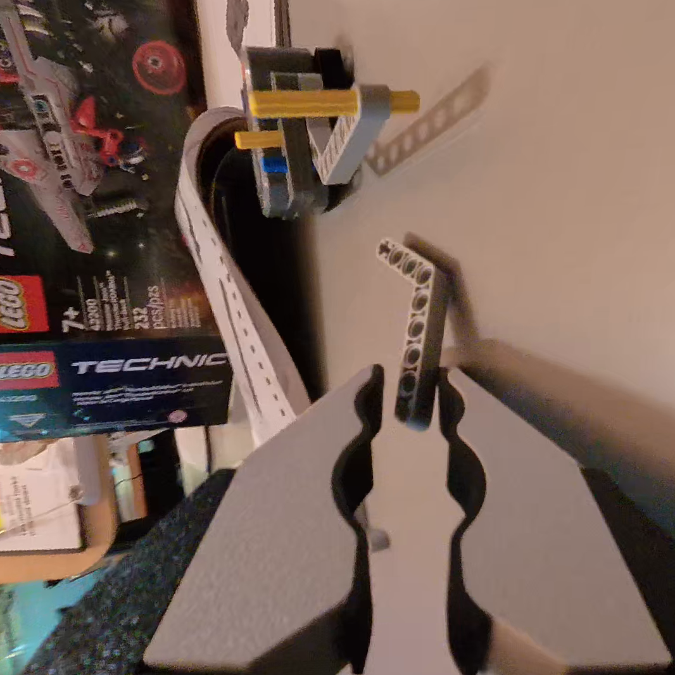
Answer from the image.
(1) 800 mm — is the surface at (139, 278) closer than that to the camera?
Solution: yep
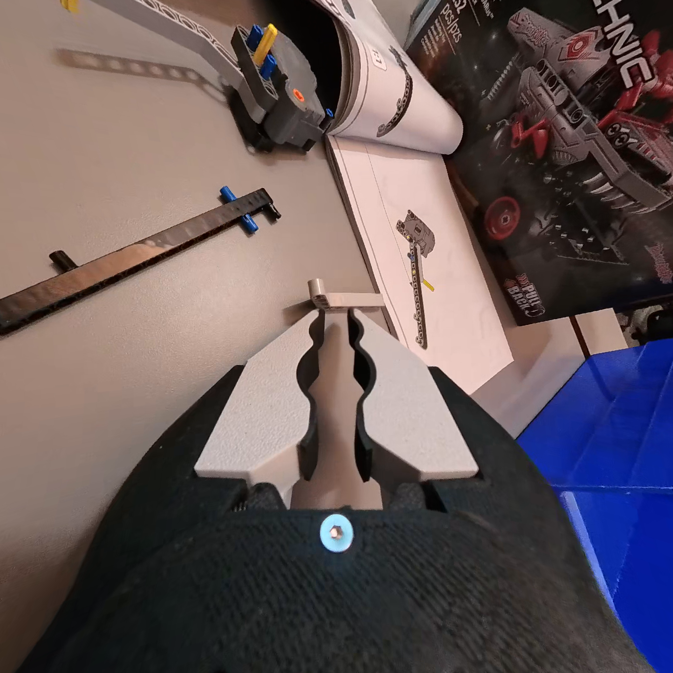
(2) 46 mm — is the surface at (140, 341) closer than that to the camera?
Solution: nope
